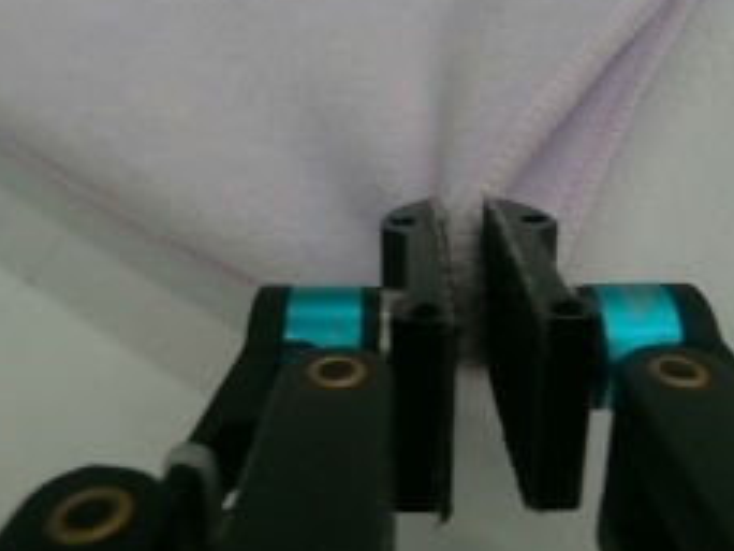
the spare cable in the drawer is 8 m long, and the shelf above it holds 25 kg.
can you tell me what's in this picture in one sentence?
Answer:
a black robot gripper with shiny teal parts is reaching down around a bunched bit of pale lilac cloth on a whitish surface.
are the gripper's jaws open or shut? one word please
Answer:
open
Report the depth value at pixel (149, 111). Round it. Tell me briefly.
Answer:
The photo places pixel (149, 111) at a depth of 0.16 m.
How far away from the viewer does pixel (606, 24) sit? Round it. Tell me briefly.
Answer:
The camera is separated from pixel (606, 24) by 0.15 m.
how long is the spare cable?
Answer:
8 m
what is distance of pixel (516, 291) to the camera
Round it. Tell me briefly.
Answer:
Pixel (516, 291) appears at a camera distance of 0.08 m.
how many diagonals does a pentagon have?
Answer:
a pentagon has five diagonals.
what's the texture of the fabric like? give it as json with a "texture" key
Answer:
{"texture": "soft and fuzzy"}
